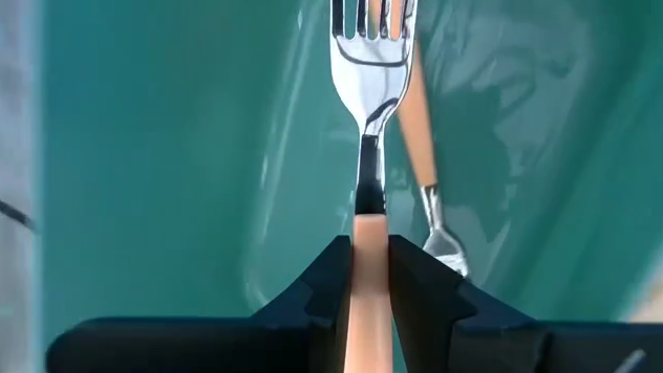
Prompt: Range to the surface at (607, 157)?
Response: Maybe 14.9 cm.

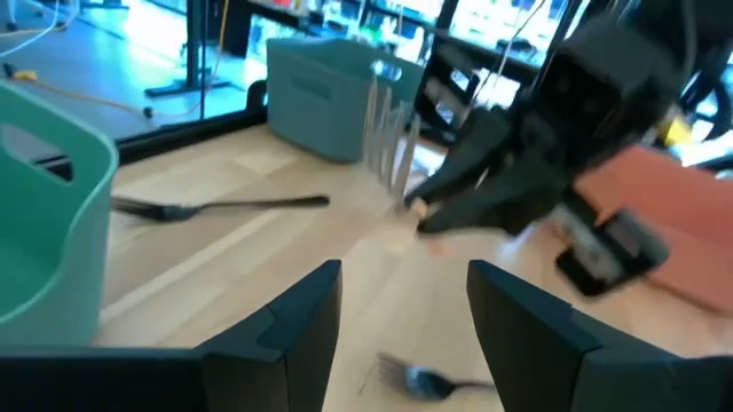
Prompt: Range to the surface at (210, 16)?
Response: Maybe 243.4 cm.

